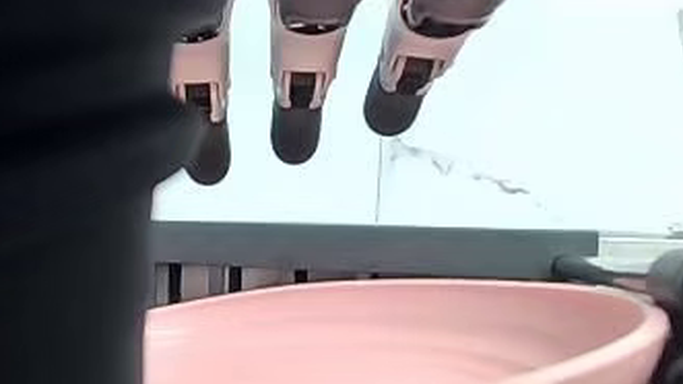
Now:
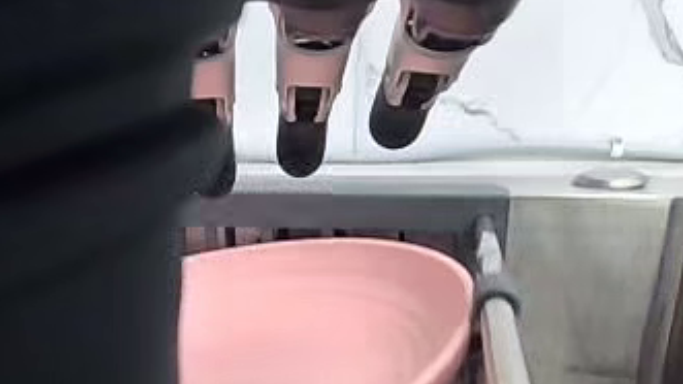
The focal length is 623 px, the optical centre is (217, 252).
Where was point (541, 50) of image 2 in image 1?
[588, 127]
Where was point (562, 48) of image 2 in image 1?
[610, 125]
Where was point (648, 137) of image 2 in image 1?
out of view
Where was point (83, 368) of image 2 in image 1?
on the gripper
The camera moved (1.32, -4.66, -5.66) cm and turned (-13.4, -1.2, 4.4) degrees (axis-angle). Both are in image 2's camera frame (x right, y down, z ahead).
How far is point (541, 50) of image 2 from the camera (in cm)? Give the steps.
Match in image 1: (588, 127)
Lens distortion: small
With the camera's turn undone = (588, 127) rotated by (13.4, 1.2, -4.4) degrees = (621, -71)
Parallax in y = -71 - 50 = -121 px
Pixels from centre = -71 - 252 = -323 px
Depth = (focal length * move down - pixels from centre * move ahead) / parallax = (623 * (-4.66) - (-323) * (-5.66)) / (-121) = (-2903.18 - 1828.18) / (-121) = -4731.36 / (-121) = 39.1 cm
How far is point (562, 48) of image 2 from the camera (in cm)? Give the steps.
Match in image 1: (610, 125)
Lens distortion: small
With the camera's turn undone = (610, 125) rotated by (13.4, 1.2, -4.4) degrees = (646, -75)
Parallax in y = -75 - 48 = -123 px
Pixels from centre = -75 - 252 = -327 px
Depth = (focal length * move down - pixels from centre * move ahead) / parallax = (623 * (-4.66) - (-327) * (-5.66)) / (-123) = (-2903.18 - 1850.82) / (-123) = -4754 / (-123) = 38.7 cm
